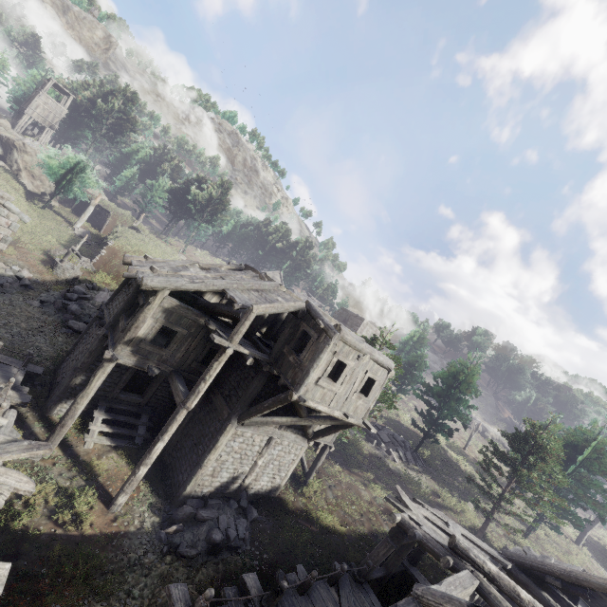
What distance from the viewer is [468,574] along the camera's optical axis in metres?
8.84

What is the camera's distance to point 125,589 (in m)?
9.19

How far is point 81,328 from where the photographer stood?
19.0 metres

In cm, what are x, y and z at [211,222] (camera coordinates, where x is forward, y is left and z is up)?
(4834, 1473, 1292)

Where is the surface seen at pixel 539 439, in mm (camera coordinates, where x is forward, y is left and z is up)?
(20422, -15859, -9158)

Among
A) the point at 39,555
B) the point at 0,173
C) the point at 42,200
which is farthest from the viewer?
the point at 42,200

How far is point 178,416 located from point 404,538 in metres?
9.17

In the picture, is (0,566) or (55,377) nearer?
(0,566)

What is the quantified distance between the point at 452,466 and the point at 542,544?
344 inches

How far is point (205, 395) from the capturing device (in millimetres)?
14727

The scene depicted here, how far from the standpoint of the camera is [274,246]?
2702 inches

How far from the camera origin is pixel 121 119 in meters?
50.6

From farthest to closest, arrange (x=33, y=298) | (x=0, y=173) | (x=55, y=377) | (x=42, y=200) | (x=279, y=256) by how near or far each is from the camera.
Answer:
(x=279, y=256)
(x=42, y=200)
(x=0, y=173)
(x=33, y=298)
(x=55, y=377)

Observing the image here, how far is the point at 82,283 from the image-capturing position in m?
23.8

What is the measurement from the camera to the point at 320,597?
9008mm

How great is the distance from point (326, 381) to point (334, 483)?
419 inches

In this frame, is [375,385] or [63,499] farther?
[375,385]

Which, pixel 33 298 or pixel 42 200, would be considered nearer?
pixel 33 298

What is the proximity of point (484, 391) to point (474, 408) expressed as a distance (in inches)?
2399

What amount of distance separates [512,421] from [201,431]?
287ft

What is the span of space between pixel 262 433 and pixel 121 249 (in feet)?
73.4

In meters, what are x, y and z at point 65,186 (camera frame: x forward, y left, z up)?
(32.44, 25.39, 12.52)

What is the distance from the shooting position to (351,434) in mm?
27203
